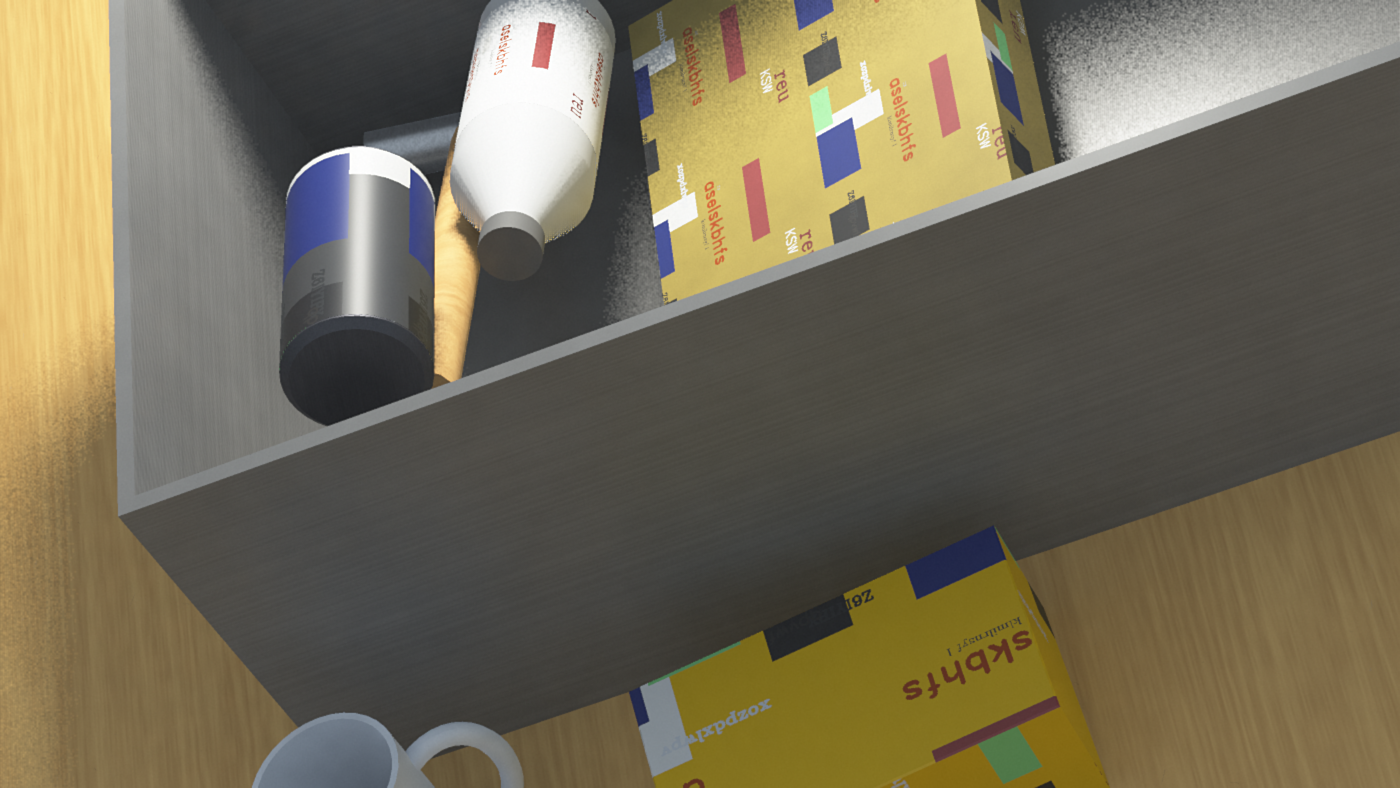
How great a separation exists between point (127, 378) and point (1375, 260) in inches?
21.04

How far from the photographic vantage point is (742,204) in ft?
6.776

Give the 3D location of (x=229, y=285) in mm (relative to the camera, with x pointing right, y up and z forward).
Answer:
(-220, 51, 2085)

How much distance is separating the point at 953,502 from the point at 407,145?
0.419 m

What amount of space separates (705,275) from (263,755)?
30.2cm

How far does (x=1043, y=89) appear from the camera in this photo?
211.8cm

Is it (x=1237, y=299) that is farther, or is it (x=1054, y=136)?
(x=1054, y=136)

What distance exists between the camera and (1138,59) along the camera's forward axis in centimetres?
210.5

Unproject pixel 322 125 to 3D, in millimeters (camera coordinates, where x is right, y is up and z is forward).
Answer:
(-192, 136, 2267)

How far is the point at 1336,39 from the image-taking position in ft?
6.770

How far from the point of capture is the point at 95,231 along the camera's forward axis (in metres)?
2.331

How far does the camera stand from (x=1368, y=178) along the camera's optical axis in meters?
1.797

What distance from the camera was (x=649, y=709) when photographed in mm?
1904

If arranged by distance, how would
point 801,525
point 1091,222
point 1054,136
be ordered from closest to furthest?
point 1091,222 < point 801,525 < point 1054,136

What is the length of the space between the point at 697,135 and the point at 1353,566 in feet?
1.333

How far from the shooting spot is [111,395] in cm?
225.1

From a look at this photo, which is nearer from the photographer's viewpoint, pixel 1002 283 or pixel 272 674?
pixel 1002 283
